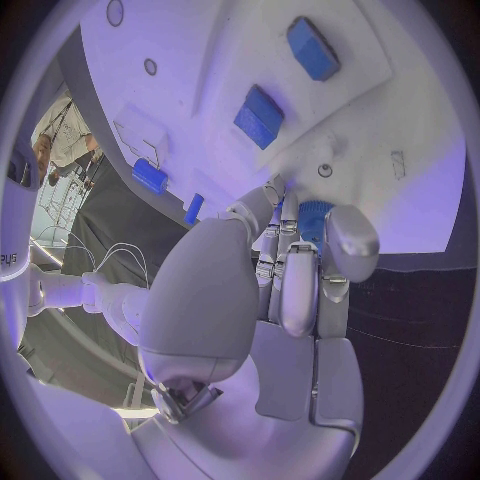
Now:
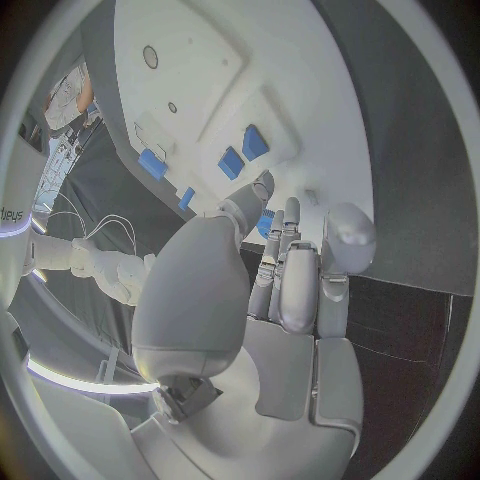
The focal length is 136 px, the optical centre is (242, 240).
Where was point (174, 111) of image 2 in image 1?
[153, 72]
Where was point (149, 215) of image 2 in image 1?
[162, 237]
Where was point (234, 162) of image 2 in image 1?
[265, 114]
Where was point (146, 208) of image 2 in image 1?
[159, 230]
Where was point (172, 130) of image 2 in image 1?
[160, 114]
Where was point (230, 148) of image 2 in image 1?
[253, 93]
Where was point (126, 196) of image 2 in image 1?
[137, 221]
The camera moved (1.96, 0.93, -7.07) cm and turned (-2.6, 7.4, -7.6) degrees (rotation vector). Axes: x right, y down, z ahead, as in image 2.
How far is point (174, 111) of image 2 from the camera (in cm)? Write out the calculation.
In image 1: (153, 72)
Lens distortion: too large to triangulate
Depth by eye ≈ 11.7 cm
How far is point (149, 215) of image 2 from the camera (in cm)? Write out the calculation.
In image 1: (162, 237)
Lens distortion: too large to triangulate
Depth by eye ≈ 93.3 cm
